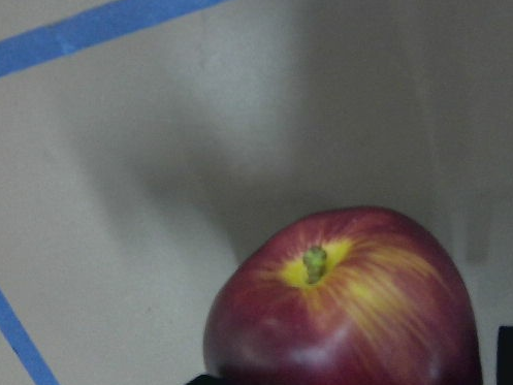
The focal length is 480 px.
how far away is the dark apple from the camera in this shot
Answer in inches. 4.8 inches.
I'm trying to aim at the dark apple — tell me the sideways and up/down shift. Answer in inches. 0.1 inches to the left, 0.9 inches up.
